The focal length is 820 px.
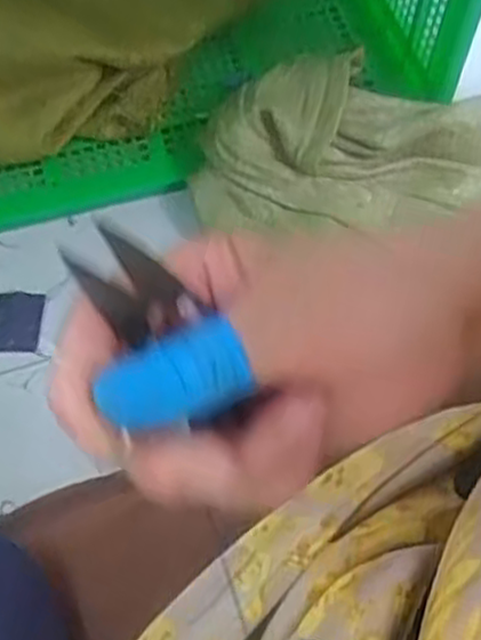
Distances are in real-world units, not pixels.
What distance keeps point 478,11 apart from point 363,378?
34.48 inches

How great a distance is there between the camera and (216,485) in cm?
21.1

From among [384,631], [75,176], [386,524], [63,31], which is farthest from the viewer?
[75,176]

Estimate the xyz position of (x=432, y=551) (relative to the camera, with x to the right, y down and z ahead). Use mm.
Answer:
(76, 92, 333)

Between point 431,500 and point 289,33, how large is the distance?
987mm

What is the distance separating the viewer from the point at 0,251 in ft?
3.35

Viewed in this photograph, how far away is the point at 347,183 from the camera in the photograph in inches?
40.48

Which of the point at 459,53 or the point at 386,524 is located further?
the point at 459,53

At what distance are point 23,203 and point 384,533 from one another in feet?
2.79

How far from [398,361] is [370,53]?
1.03m

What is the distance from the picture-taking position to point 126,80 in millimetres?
1029

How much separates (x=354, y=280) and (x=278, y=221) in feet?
2.59

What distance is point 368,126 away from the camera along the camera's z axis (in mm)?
1031

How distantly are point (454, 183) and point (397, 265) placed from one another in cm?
86.0

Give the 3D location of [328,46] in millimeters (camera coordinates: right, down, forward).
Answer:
(130, -408, 1219)

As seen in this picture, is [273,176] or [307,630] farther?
[273,176]

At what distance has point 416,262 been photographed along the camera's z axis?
9.24 inches

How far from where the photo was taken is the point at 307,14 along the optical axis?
1.19 m

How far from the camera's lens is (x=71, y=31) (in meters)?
0.98

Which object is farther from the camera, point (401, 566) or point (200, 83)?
point (200, 83)

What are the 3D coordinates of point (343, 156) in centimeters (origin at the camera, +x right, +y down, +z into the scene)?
(12.7, -20.4, 102.6)

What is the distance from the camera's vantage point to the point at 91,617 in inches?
14.64

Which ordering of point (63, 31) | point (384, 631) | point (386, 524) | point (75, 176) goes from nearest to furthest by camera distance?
point (384, 631)
point (386, 524)
point (63, 31)
point (75, 176)
